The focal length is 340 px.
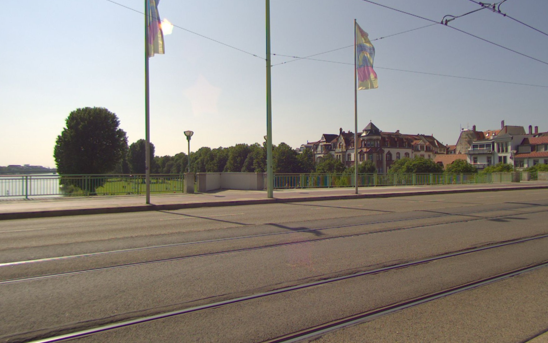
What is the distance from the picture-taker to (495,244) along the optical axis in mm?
6498

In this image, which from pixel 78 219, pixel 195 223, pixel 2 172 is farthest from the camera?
pixel 2 172

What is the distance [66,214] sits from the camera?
11598 mm

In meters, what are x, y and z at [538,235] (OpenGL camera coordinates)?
(5.53, -1.28, -7.38)

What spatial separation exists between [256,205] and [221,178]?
29.4 ft

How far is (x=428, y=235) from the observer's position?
23.4 feet

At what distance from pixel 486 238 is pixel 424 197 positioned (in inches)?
448

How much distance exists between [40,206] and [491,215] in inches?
583

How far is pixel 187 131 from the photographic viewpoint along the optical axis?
19.7m

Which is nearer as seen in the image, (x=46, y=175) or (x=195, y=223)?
(x=195, y=223)

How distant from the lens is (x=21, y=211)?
11.4 meters

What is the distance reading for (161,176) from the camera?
19007 millimetres

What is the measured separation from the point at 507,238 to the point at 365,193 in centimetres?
1325

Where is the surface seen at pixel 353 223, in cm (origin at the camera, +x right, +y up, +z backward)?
(200, -124, -872)

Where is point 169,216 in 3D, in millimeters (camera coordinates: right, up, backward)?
(-3353, -1367, -10875)

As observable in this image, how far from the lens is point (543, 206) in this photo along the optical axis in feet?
41.4

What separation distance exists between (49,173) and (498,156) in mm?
88438

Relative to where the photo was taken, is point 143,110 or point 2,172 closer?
point 143,110

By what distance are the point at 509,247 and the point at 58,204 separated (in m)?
13.7

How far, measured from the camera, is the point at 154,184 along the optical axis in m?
18.9

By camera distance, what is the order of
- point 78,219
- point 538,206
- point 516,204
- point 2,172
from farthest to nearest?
point 2,172, point 516,204, point 538,206, point 78,219

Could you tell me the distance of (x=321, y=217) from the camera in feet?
31.0

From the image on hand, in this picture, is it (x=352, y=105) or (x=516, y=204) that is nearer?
(x=516, y=204)
